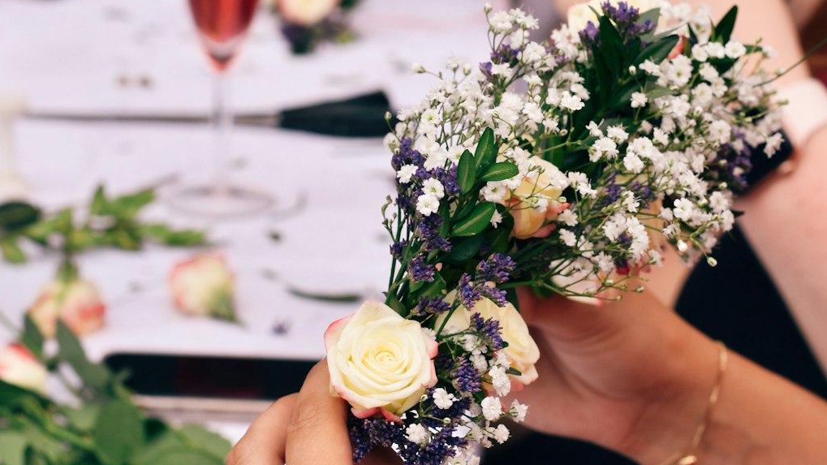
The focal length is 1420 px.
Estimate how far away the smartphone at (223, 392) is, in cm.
113.5
